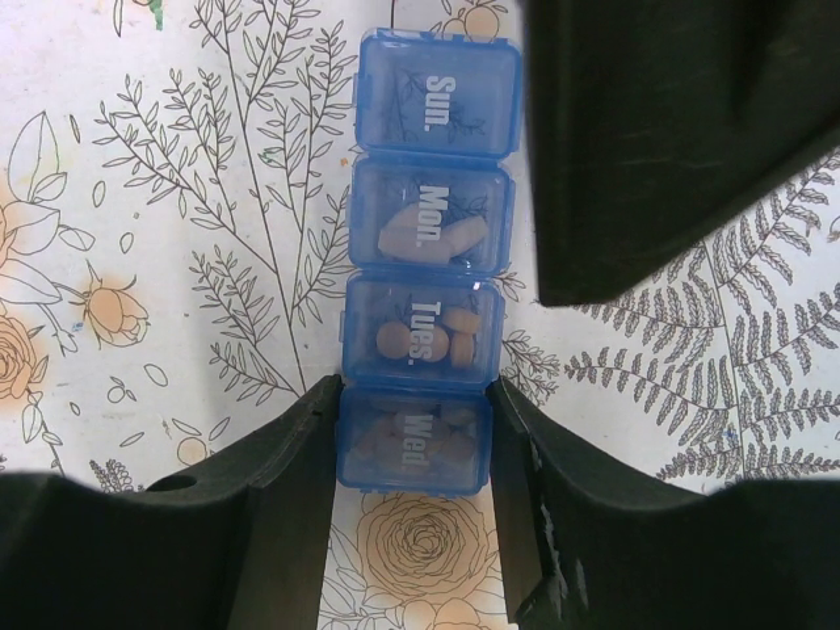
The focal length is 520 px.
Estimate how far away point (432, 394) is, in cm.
13.0
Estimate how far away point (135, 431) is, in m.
0.155
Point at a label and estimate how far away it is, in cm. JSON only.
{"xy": [441, 88], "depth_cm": 12.1}
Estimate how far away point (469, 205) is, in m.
0.125
